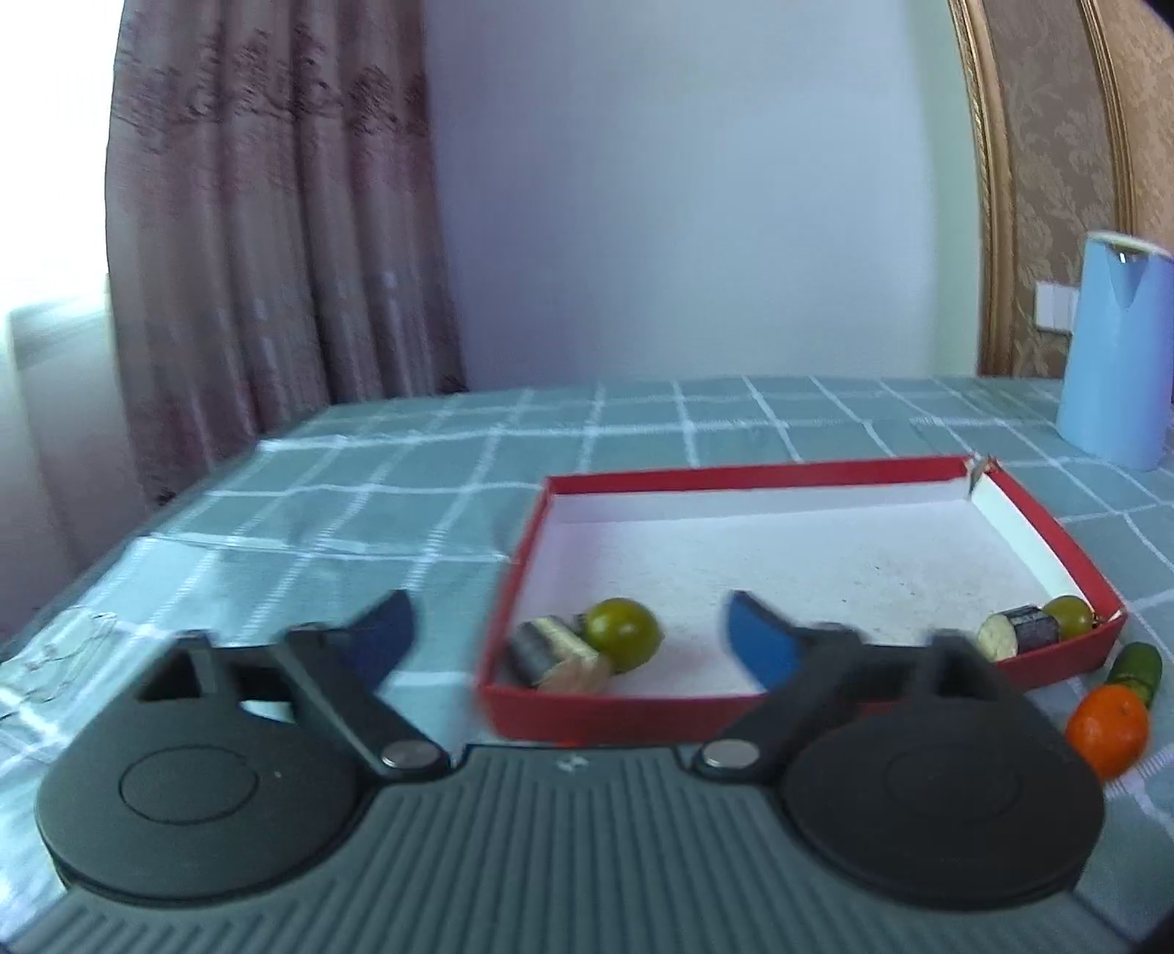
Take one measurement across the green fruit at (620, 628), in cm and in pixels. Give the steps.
Physical size ≈ 3.3 cm
Endpoints: (596, 604), (649, 658)
Apparent size = √((649 - 596)² + (658 - 604)²) = 76 px
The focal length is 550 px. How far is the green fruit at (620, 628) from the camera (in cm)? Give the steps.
Depth = focal length × physical size / apparent size = 550 × 3.3 / 76 = 23.9 cm
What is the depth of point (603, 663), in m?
0.208
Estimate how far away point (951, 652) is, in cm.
7.8
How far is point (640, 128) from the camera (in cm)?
100.4
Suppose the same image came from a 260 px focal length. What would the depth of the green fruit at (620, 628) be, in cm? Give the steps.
Depth = focal length × physical size / apparent size = 260 × 3.3 / 76 = 11.3 cm
